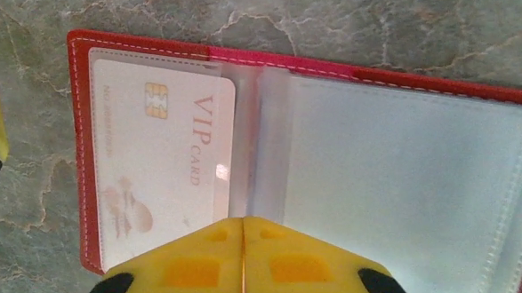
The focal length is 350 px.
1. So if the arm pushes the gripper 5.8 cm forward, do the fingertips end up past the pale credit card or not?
yes
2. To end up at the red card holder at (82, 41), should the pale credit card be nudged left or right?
left
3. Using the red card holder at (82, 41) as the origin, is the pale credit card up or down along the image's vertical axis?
down
